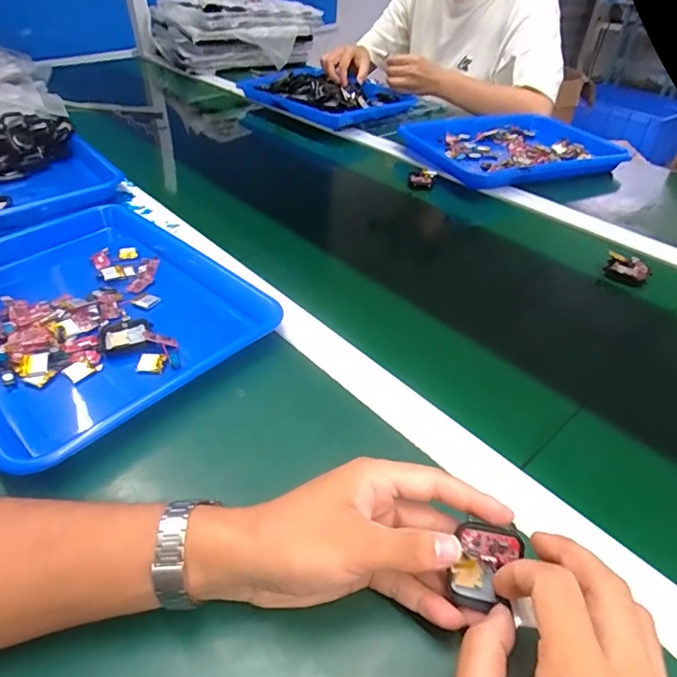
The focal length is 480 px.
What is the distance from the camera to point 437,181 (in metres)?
0.724

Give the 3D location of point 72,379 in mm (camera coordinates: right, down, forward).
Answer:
(-223, 34, 405)

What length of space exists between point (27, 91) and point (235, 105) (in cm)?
44.0

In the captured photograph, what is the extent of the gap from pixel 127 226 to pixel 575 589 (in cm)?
56.2

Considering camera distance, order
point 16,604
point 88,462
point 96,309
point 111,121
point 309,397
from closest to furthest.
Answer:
point 16,604 < point 88,462 < point 309,397 < point 96,309 < point 111,121

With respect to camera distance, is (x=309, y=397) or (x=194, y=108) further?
(x=194, y=108)

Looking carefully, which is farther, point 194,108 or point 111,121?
point 194,108

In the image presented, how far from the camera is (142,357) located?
16.31 inches

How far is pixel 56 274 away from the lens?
55.6 centimetres

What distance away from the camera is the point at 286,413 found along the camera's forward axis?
398 millimetres

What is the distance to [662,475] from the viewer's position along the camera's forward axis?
0.341m

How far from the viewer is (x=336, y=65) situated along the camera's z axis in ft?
3.239

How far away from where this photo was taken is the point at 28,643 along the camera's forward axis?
10.04 inches

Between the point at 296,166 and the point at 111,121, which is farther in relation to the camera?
the point at 296,166

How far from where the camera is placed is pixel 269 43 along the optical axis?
1.154m

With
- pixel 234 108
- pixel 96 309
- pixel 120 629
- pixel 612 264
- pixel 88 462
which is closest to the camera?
pixel 120 629

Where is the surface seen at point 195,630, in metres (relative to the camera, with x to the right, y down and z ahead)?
(-0.079, 0.162, 0.267)

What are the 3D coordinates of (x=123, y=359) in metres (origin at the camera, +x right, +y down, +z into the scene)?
(-0.188, 0.018, 0.422)

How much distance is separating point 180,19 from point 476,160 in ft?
2.696

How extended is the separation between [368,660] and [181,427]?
212mm

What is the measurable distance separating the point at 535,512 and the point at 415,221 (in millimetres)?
1040

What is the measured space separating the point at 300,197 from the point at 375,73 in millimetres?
398

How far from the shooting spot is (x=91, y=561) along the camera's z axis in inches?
9.58
